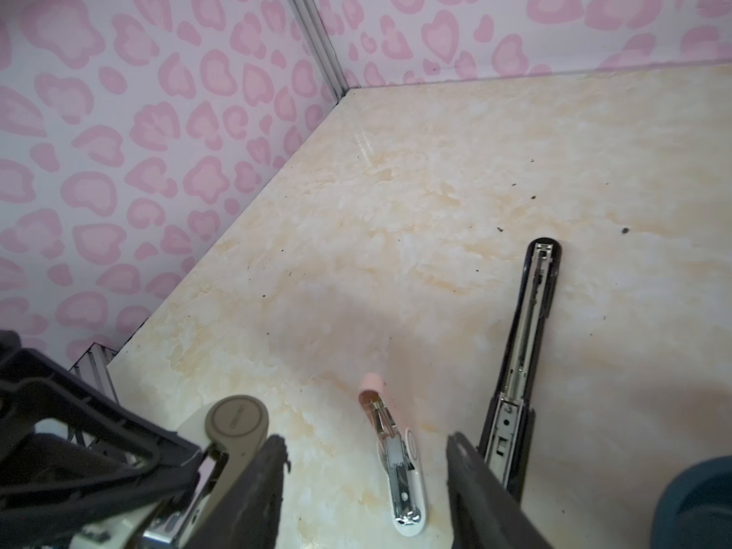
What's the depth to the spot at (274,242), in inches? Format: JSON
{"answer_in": 19.9}
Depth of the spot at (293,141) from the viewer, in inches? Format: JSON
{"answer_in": 28.9}
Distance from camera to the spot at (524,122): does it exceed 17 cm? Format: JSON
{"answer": true}
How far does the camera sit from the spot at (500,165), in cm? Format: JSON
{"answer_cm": 39.1}
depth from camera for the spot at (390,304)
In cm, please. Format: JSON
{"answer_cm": 34.6}
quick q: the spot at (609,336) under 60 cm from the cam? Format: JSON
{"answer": true}
